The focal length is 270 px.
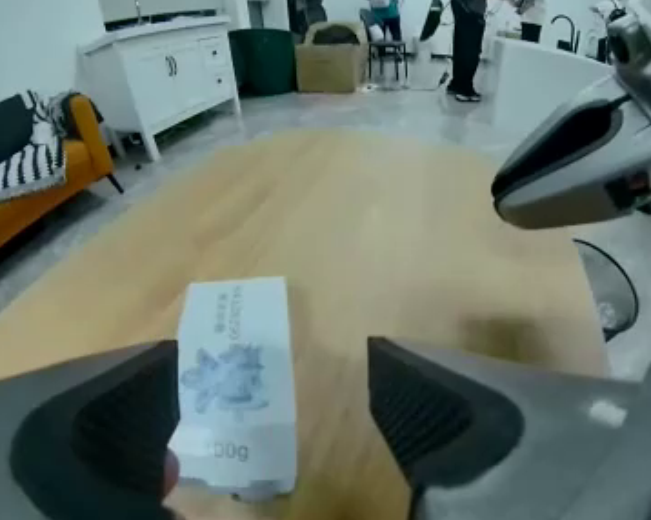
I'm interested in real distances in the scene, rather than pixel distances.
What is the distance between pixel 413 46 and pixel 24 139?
5.338 metres

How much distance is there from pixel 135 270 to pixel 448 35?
580.9cm

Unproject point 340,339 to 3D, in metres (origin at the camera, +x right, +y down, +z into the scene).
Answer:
(0.011, 0.054, 0.190)

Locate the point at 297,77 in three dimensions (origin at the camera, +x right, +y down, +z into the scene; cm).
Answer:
(-22.2, -171.5, 222.9)

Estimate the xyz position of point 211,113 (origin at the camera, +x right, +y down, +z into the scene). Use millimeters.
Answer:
(-965, -1254, 2017)

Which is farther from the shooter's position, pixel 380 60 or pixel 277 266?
pixel 380 60

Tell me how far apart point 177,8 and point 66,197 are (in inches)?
80.64

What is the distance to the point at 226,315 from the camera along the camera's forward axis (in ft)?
0.527

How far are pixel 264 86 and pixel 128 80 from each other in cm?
151.9

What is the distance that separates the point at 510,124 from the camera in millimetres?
1581

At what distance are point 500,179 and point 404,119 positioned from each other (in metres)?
1.840

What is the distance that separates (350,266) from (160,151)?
1790 millimetres

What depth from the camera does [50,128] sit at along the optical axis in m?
0.748

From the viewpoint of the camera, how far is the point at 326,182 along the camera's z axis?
328mm

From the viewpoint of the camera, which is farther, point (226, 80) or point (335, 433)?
point (226, 80)

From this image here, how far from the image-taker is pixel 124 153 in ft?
4.904

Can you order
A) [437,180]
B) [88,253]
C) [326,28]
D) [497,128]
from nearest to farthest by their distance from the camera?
[88,253] → [437,180] → [497,128] → [326,28]

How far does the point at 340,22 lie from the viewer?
215.0cm

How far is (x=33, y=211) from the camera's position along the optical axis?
28.06 inches

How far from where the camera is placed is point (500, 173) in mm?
164

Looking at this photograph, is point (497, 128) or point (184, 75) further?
point (497, 128)

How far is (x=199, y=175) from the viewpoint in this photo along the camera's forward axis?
35.0cm

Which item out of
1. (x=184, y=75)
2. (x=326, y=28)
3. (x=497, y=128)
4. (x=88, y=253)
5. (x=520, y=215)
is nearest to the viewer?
(x=520, y=215)
